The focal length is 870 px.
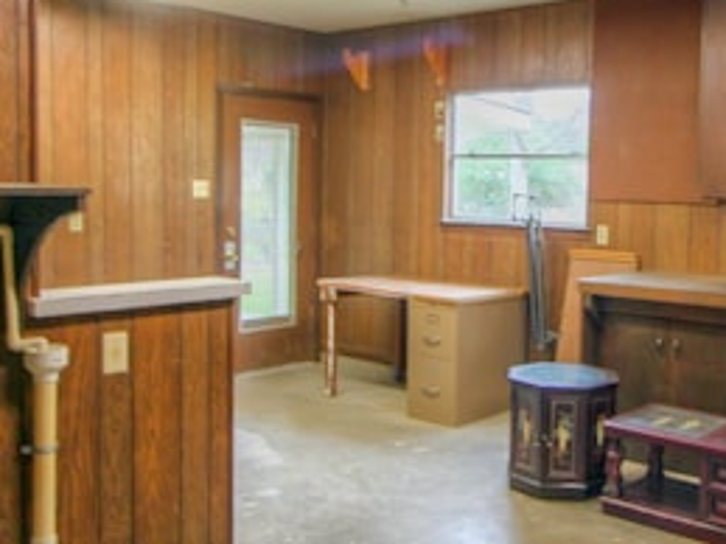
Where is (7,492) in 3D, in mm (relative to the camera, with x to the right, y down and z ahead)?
(-953, 598, 2571)

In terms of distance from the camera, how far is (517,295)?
549 centimetres

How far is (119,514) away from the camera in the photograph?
2784mm

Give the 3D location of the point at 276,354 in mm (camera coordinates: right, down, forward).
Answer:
(-624, 624, 6836)

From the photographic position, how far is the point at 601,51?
5.14 m

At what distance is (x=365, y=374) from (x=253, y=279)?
111cm

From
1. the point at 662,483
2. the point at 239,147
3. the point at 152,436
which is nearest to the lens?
the point at 152,436

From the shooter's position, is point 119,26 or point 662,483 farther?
point 119,26

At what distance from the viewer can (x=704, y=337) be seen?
161 inches

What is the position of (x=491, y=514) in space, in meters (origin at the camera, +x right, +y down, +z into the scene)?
(0.58, 1.06, 3.82)

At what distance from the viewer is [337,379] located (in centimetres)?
633

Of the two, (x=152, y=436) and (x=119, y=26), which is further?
(x=119, y=26)

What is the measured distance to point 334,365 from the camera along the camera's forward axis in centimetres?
605

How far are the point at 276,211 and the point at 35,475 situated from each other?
14.6ft

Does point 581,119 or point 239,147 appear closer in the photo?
point 581,119

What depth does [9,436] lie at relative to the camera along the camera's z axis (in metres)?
2.56

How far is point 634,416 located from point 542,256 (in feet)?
5.88

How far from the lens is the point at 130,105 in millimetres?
5922

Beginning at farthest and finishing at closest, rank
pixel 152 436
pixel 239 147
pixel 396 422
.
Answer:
1. pixel 239 147
2. pixel 396 422
3. pixel 152 436

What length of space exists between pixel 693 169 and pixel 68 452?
360cm

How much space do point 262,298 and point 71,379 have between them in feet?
13.6

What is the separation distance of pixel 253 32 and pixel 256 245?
5.16 feet

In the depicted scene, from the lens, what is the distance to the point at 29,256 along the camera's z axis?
2494mm
